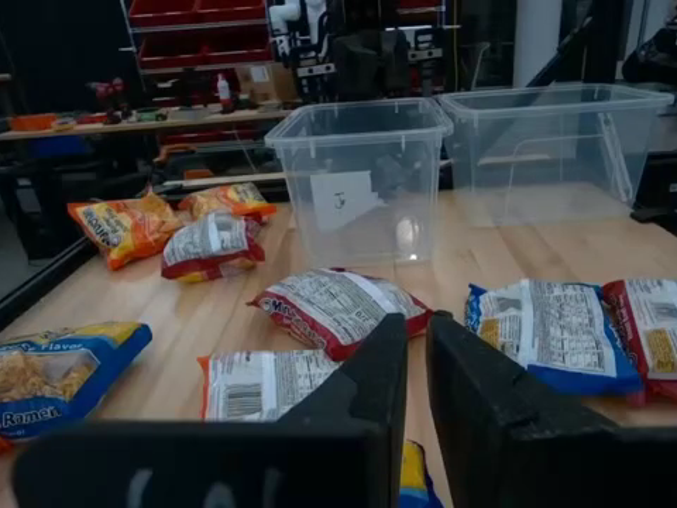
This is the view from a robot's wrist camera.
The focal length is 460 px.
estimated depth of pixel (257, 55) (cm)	419.2
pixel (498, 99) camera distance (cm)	66.4
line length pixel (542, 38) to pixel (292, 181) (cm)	520.4
